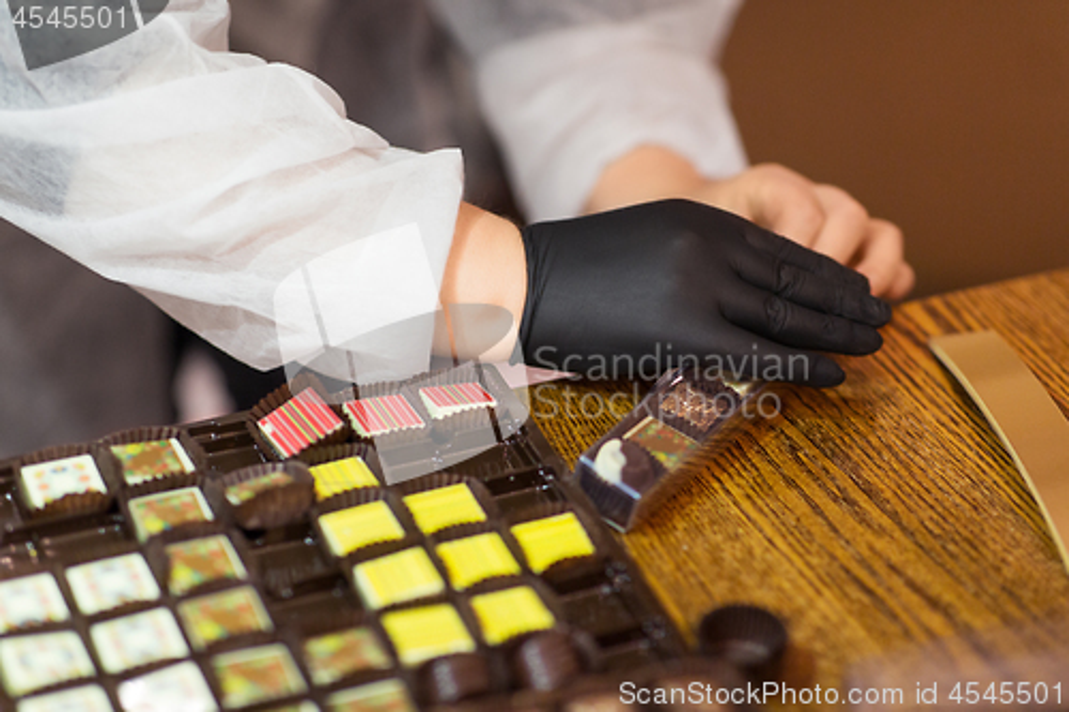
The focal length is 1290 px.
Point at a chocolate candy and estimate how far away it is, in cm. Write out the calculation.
Pixel: (546, 661)
Edges: (514, 670), (578, 655)
Apparent size = √((578 − 514)² + (670 − 655)²) = 66 px
Physical size ≈ 2.2 cm
Distance from the camera = focal length × physical size ÷ apparent size = 1290 × 2.2 ÷ 66 = 43.0 cm
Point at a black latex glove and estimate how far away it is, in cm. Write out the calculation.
Pixel: (691, 296)
Edges: (529, 279), (888, 317)
Apparent size = √((888 − 529)² + (317 − 279)²) = 361 px
Physical size ≈ 17.2 cm
Distance from the camera = focal length × physical size ÷ apparent size = 1290 × 17.2 ÷ 361 = 61.5 cm
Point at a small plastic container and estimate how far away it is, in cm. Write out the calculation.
Pixel: (661, 443)
Edges: (593, 501), (760, 381)
Apparent size = √((760 − 593)² + (501 − 381)²) = 206 px
Physical size ≈ 8.7 cm
Distance from the camera = focal length × physical size ÷ apparent size = 1290 × 8.7 ÷ 206 = 54.5 cm
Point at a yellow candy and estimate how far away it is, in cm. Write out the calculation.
Pixel: (426, 633)
Edges: (383, 627), (469, 633)
Apparent size = √((469 − 383)² + (633 − 627)²) = 86 px
Physical size ≈ 3.0 cm
Distance from the camera = focal length × physical size ÷ apparent size = 1290 × 3.0 ÷ 86 = 45.0 cm
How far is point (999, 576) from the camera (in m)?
0.499
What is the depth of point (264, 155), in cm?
56.8
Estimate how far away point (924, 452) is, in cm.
57.3
